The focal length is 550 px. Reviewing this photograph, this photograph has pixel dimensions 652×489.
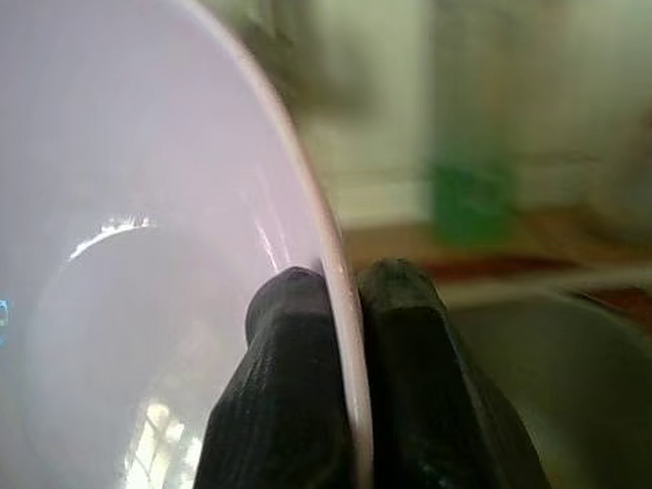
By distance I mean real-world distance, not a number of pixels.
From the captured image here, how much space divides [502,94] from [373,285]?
0.936 ft

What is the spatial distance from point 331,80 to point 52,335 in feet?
0.912

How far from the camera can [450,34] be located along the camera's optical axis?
32.5 cm

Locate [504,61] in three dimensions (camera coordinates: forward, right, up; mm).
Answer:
(322, 103, 106)

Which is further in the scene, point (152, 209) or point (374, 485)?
point (152, 209)

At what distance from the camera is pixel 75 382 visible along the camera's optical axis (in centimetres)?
13.2

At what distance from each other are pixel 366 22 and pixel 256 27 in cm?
7.1

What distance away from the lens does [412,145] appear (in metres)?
0.393

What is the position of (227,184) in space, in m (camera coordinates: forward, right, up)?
(0.109, -0.020, 0.012)

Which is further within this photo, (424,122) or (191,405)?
(424,122)

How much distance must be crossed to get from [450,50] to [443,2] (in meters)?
0.028

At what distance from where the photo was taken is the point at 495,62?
32.2 cm

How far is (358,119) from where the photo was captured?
0.382m

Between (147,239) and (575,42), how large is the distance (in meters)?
0.346

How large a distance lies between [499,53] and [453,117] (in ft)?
0.145

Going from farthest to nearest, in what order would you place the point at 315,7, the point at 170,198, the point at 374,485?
1. the point at 315,7
2. the point at 170,198
3. the point at 374,485

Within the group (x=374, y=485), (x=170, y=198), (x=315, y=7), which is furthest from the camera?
(x=315, y=7)

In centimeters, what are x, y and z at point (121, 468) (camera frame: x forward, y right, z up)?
(12.6, -4.8, -5.3)

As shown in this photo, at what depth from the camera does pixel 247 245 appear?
110 millimetres

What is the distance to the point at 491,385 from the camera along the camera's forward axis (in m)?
0.066

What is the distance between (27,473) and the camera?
0.428 ft

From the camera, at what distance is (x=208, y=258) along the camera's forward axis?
119mm
